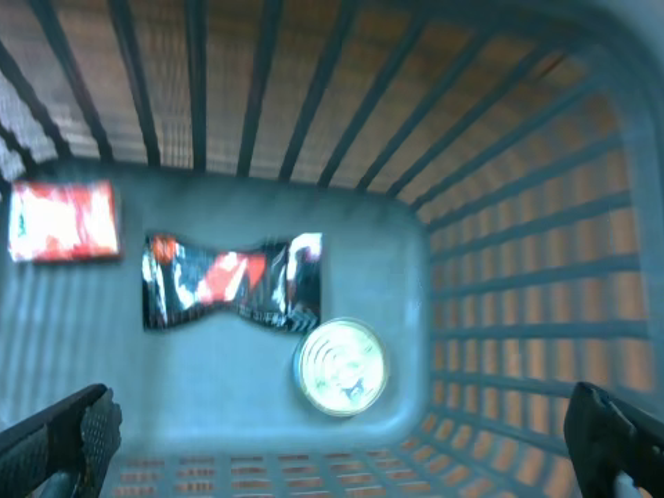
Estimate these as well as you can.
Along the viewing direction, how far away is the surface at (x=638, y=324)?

0.22 m

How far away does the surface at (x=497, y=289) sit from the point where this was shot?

0.33 m

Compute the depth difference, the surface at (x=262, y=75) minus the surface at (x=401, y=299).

-0.15 m

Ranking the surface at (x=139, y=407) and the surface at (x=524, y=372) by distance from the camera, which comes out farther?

the surface at (x=139, y=407)

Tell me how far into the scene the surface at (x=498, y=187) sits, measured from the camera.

0.32 m

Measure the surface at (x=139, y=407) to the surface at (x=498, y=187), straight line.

0.32 m

